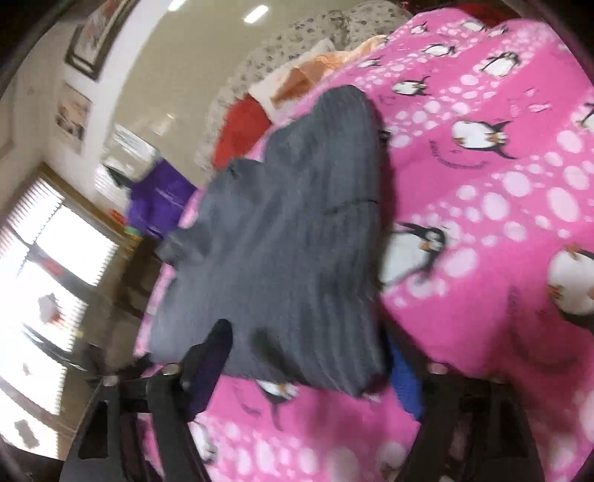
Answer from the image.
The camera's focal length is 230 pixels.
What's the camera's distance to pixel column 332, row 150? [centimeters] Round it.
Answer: Roughly 18 centimeters from the viewpoint.
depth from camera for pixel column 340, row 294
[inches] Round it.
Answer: I'd estimate 5 inches.
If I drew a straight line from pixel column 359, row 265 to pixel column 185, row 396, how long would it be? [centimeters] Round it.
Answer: Straight line: 10 centimeters.
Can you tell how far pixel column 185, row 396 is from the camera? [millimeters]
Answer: 65 millimeters, roughly.
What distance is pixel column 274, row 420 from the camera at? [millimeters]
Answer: I'd estimate 124 millimeters.
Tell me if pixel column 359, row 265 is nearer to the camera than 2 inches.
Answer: no
